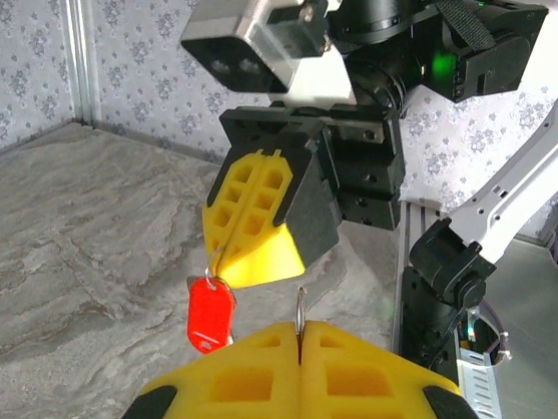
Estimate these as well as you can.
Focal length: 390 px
### What distance is the spot at 209,314 from the camera at? A rough figure will do.
Roughly 0.18 m.

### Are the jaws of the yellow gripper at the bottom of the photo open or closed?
Closed

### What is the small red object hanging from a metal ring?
A key tag

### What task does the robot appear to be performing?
Handling key rings with two grippers

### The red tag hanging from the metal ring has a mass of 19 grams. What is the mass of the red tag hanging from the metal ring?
The red tag has a mass of 19 grams.

